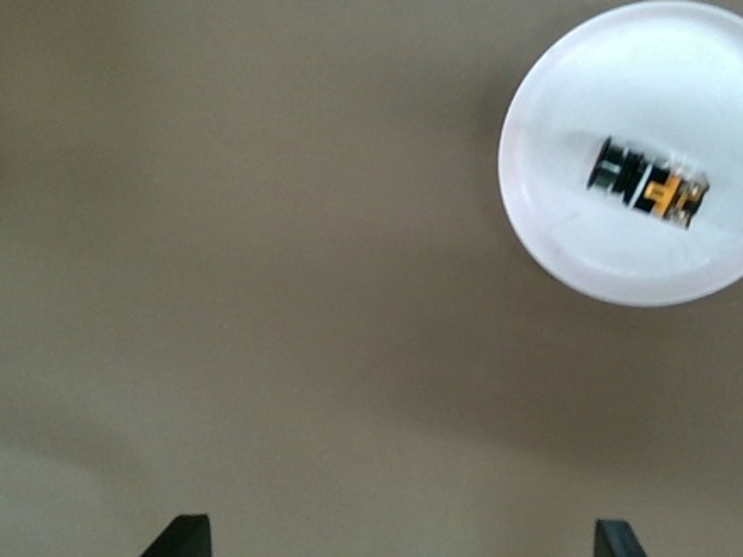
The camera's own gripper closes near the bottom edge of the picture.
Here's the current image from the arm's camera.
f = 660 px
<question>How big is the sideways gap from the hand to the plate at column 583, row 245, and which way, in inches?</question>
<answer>Estimate: 4.0 in right.</answer>
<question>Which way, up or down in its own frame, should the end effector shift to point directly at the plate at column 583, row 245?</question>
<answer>Move up.</answer>
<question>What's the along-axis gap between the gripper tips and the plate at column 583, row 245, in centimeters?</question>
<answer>28.1 cm ahead.</answer>
